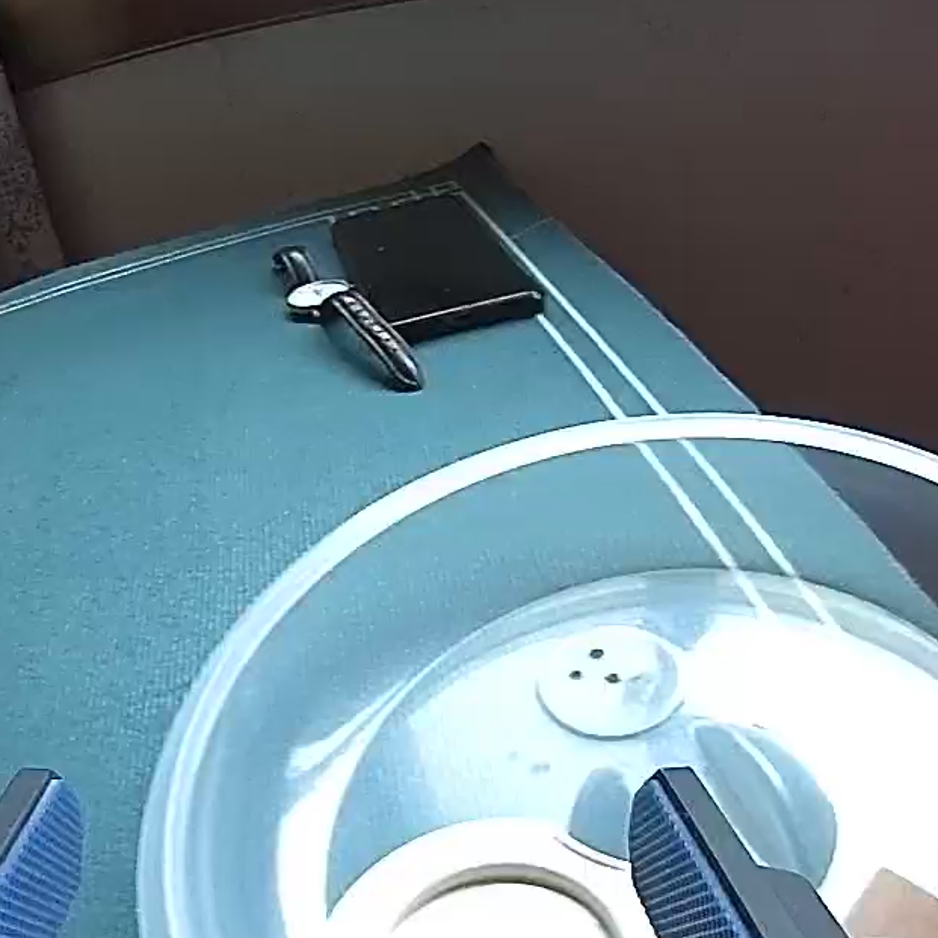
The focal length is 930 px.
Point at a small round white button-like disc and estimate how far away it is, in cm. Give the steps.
Pixel: (607, 681)
Edges: (536, 689), (678, 681)
Apparent span = √((678 − 536)² + (689 − 681)²) = 142 px
Physical span ≈ 3.6 cm
Distance from the camera = focal length × physical span / apparent span = 930 × 3.6 / 142 = 23.6 cm
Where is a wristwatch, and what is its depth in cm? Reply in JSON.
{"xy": [351, 319], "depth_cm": 38.7}
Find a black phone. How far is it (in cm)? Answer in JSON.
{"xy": [434, 266], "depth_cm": 43.2}
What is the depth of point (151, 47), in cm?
64.5
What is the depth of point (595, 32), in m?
0.475
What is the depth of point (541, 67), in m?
0.507
